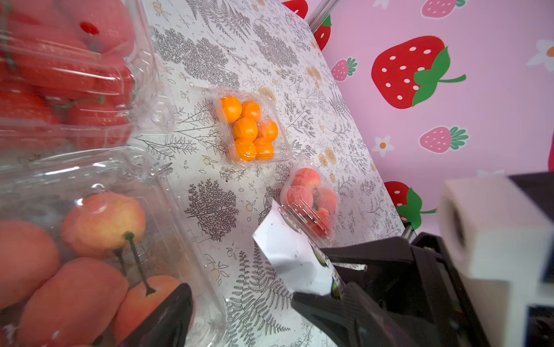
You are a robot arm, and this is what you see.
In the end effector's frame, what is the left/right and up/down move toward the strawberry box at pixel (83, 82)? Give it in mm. Left 121 millimeters / up 84 millimeters.
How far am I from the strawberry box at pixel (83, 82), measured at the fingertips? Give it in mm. Approximately 166 millimeters.
